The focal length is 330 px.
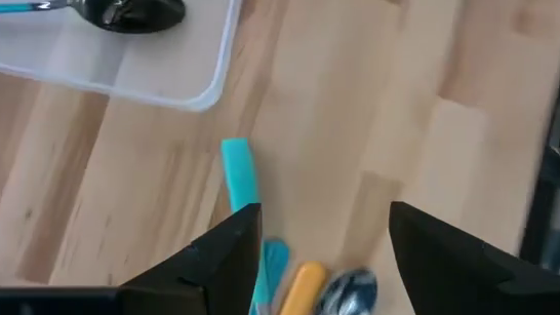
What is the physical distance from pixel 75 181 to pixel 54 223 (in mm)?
30

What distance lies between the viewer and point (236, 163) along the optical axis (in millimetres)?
220

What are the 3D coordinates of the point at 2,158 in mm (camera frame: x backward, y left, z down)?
(-224, 180, 1)

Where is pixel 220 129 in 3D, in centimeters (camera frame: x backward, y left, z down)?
(-23.2, 4.1, -1.9)

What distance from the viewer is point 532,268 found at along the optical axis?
0.061m

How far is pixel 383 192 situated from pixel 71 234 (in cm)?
21.3

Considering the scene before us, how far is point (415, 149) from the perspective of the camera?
0.781 ft

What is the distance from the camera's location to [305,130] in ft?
0.770

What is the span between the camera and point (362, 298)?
217 millimetres

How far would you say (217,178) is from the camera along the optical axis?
0.230 m

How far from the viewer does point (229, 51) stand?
234 millimetres

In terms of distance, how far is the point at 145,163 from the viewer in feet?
0.749

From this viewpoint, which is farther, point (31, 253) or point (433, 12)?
point (433, 12)

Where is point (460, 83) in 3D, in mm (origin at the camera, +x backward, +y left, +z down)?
(-242, -135, -56)

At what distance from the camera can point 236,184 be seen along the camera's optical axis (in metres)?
0.219

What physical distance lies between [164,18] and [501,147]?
0.853 ft

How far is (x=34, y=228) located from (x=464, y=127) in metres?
0.306

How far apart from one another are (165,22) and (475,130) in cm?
23.5

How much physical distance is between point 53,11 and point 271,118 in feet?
0.529
